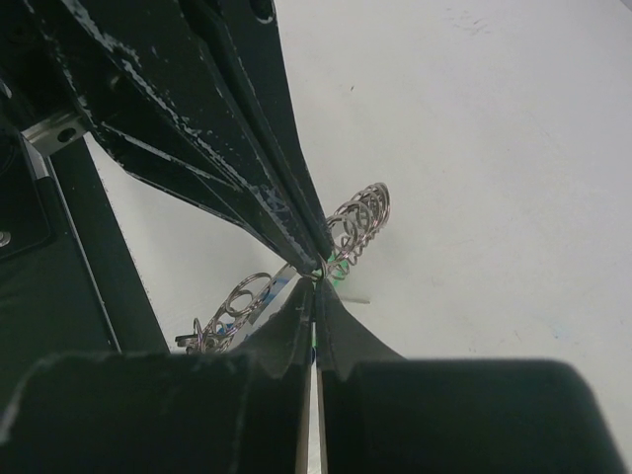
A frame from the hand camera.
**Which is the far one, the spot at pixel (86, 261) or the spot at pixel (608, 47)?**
The spot at pixel (608, 47)

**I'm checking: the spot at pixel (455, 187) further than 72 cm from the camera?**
No

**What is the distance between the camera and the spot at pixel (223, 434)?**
Approx. 3.0 cm

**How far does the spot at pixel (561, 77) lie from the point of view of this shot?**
Approx. 46.1 cm

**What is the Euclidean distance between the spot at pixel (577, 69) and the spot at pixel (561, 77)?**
Approx. 2.9 cm

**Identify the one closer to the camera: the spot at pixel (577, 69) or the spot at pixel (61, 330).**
The spot at pixel (61, 330)

